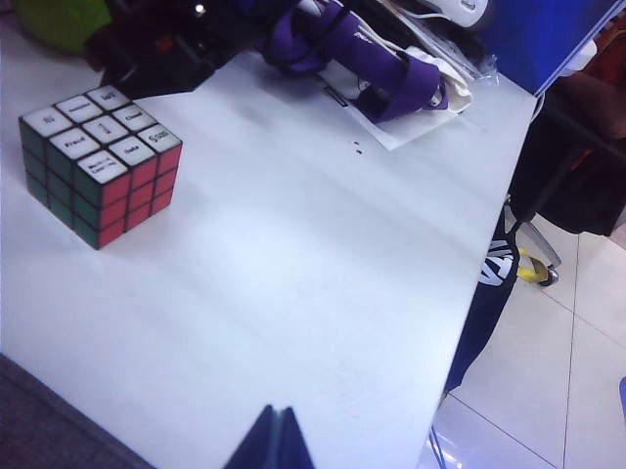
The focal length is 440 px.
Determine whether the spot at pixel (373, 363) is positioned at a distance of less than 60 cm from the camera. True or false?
true

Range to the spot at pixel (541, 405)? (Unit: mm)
1355 mm

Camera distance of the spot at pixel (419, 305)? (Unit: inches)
12.7 in

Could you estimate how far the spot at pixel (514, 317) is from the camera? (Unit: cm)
154.3 cm

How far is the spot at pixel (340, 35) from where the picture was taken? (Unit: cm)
39.0 cm

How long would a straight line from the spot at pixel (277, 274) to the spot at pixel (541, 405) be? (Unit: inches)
53.7 in

